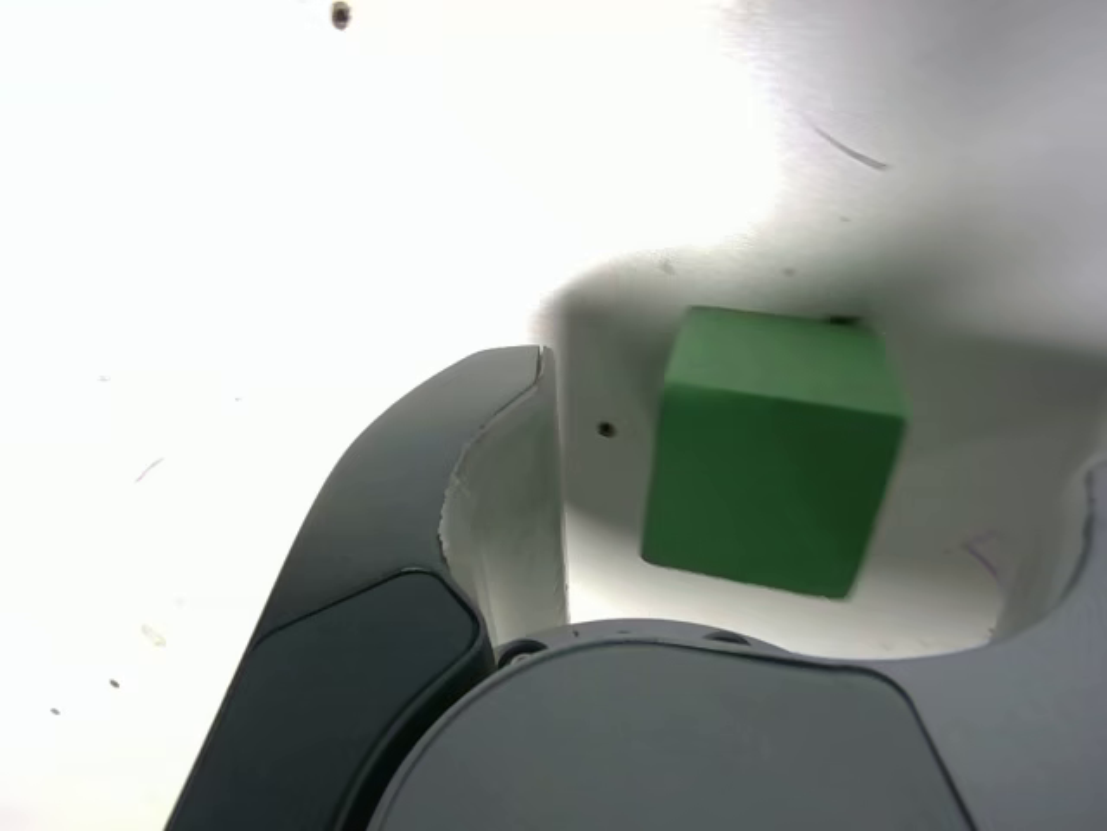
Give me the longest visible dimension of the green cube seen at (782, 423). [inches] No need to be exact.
2 inches
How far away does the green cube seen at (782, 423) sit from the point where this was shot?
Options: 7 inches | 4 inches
4 inches
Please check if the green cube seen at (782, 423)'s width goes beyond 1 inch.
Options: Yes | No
Yes
